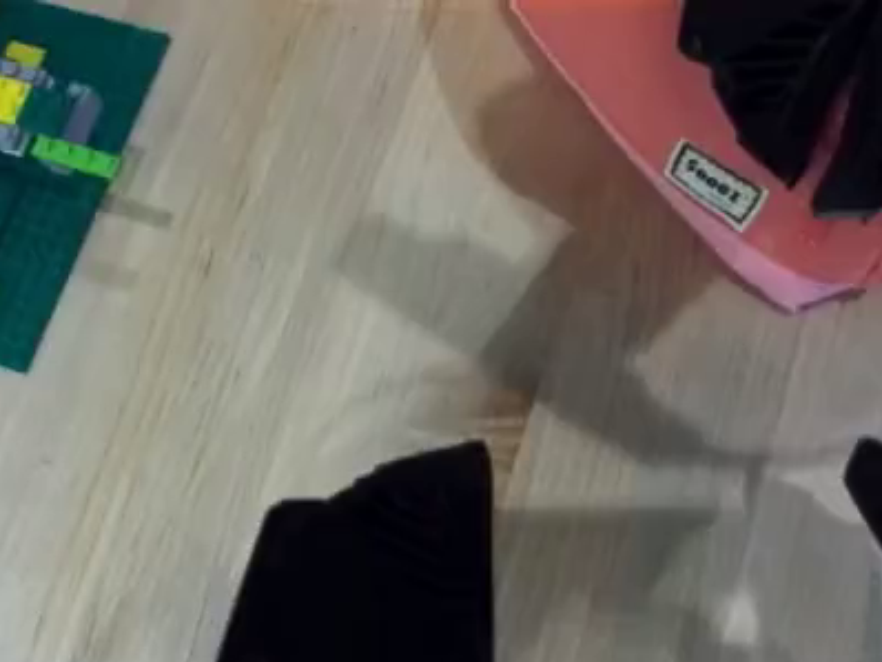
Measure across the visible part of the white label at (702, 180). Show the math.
Actual span: about 3.6 cm
Endpoints: (670, 160), (757, 214)
Span in pixels = sqrt((757 - 670)^2 + (214 - 160)^2) = 102 px
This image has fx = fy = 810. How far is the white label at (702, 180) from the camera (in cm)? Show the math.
Depth = focal length * actual span / span in pixels = 810 * 3.6 / 102 = 28.6 cm
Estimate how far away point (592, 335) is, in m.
0.319
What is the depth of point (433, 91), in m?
0.345
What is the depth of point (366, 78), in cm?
34.8
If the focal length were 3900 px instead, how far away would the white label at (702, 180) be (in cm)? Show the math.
Depth = focal length * actual span / span in pixels = 3900 * 3.6 / 102 = 137.6 cm
